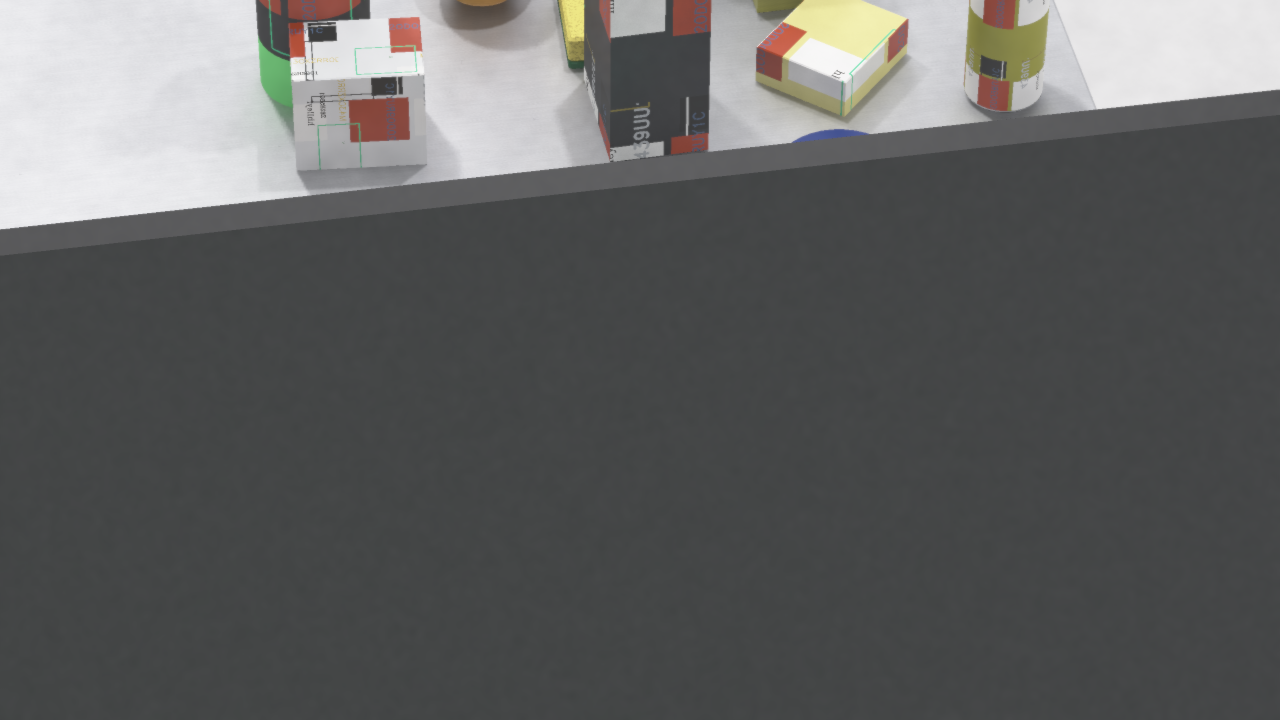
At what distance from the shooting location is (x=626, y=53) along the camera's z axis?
309.4 centimetres

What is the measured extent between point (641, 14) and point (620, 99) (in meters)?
0.070

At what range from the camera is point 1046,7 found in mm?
3148

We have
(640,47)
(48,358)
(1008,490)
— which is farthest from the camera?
(640,47)

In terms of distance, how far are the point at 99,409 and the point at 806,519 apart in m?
0.397

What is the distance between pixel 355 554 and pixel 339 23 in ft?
2.275

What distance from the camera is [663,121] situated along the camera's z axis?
3.139 meters

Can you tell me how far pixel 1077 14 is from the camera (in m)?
4.569

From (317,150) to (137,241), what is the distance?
783 mm

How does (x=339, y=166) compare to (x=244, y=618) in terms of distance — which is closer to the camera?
(x=244, y=618)

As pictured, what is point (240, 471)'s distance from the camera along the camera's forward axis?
8.111 feet

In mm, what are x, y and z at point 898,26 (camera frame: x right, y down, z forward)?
(175, -225, 3215)

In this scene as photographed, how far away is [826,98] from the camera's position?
318.9cm

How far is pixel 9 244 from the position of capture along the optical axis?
2.353m

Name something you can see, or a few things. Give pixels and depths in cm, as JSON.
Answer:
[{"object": "box", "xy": [358, 93], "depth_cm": 310.5}]

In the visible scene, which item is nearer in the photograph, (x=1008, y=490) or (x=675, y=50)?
(x=1008, y=490)

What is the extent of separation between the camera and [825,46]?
3.198 m

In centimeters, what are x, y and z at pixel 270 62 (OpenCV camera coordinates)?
(-24.7, -19.9, 318.1)
